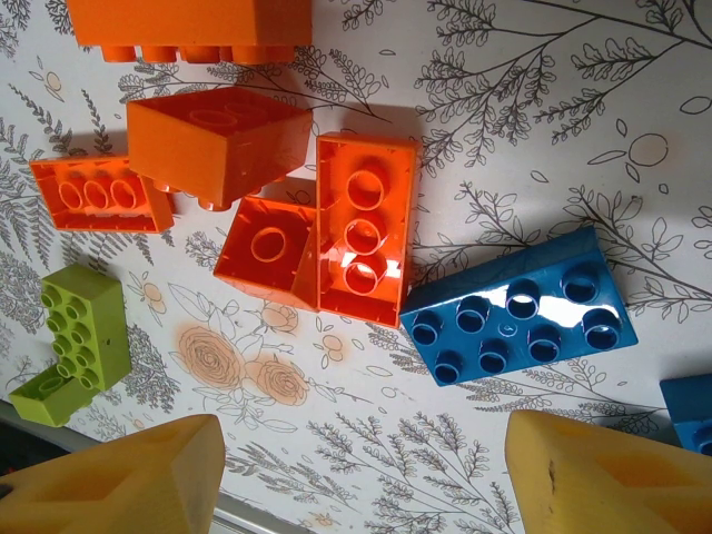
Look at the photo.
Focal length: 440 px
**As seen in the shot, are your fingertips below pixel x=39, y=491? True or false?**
False

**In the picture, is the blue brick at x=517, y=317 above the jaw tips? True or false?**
True

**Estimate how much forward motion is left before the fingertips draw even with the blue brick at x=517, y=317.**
3.7 centimeters

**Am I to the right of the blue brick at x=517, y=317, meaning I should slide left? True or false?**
False

